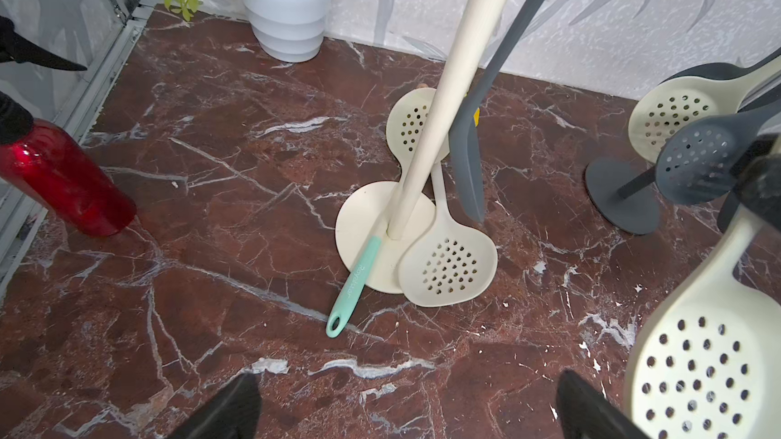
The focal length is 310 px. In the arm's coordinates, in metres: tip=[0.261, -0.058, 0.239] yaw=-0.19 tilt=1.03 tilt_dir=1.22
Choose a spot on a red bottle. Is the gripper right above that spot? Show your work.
Red bottle: at (56, 165)
Going straight down, the gripper lands at: (347, 403)
Gap right in the picture ≈ -0.241 m
Gap up in the picture ≈ 0.144 m
Picture right, in the arm's axes = (cos(yaw), sin(yaw)) = (cos(-0.19), sin(-0.19)) = (0.982, -0.189)
Picture up, in the arm's axes = (-sin(yaw), cos(yaw)) = (0.189, 0.982)
Move = gap right × picture right + gap up × picture up = -0.241 × (0.982, -0.189) + 0.144 × (0.189, 0.982) = (-0.209, 0.187) m
Target = tip + move = (0.261, -0.058) + (-0.209, 0.187) = (0.052, 0.129) m
Distance to move = √((-0.209)² + 0.187²) = 0.280 m
Lined up (within 0.02 m)? 0.280 ≥ 0.02, so no
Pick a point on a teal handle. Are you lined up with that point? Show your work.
Teal handle: at (349, 295)
Going straight down, the gripper lands at: (347, 403)
Gap right in the picture ≈ -0.008 m
Gap up in the picture ≈ 0.090 m
Picture right, in the arm's axes = (cos(yaw), sin(yaw)) = (cos(-0.19), sin(-0.19)) = (0.982, -0.189)
Picture up, in the arm's axes = (-sin(yaw), cos(yaw)) = (0.189, 0.982)
Move = gap right × picture right + gap up × picture up = -0.008 × (0.982, -0.189) + 0.090 × (0.189, 0.982) = (0.009, 0.090) m
Target = tip + move = (0.261, -0.058) + (0.009, 0.090) = (0.270, 0.032) m
Distance to move = √(0.009² + 0.090²) = 0.090 m
Lined up (within 0.02 m)? 0.090 ≥ 0.02, so no
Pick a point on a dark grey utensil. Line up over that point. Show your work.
Dark grey utensil: at (461, 135)
Going straight down, the gripper lands at: (347, 403)
Gap right in the picture ≈ 0.051 m
Gap up in the picture ≈ 0.157 m
Picture right, in the arm's axes = (cos(yaw), sin(yaw)) = (cos(-0.19), sin(-0.19)) = (0.982, -0.189)
Picture up, in the arm's axes = (-sin(yaw), cos(yaw)) = (0.189, 0.982)
Move = gap right × picture right + gap up × picture up = 0.051 × (0.982, -0.189) + 0.157 × (0.189, 0.982) = (0.080, 0.145) m
Target = tip + move = (0.261, -0.058) + (0.080, 0.145) = (0.341, 0.087) m
Distance to move = √(0.080² + 0.145²) = 0.166 m
Lined up before moving (within 0.02 m)? 0.166 ≥ 0.02, so no
